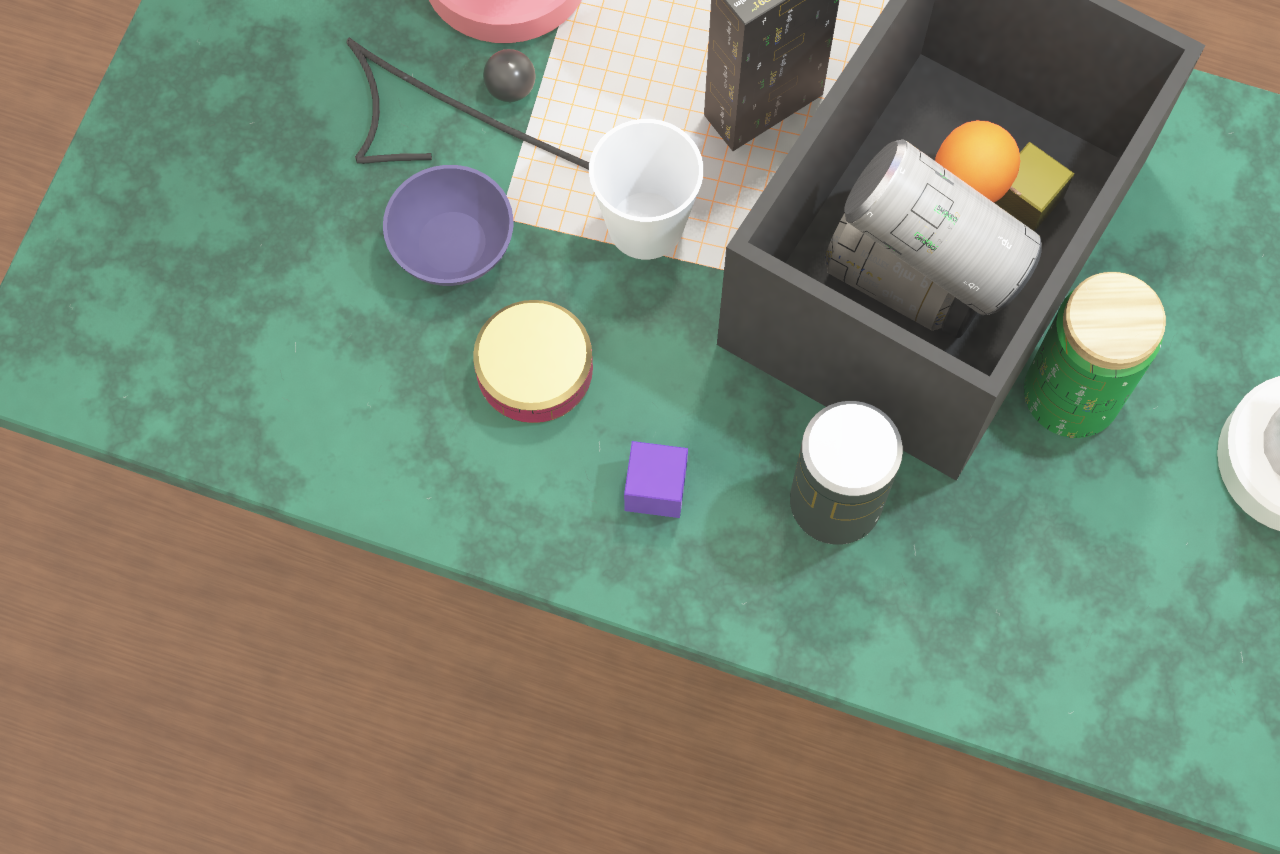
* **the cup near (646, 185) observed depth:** 1.49 meters
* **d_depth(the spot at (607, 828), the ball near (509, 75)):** 0.60 meters
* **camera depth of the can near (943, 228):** 1.31 meters
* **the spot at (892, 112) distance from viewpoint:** 1.52 meters
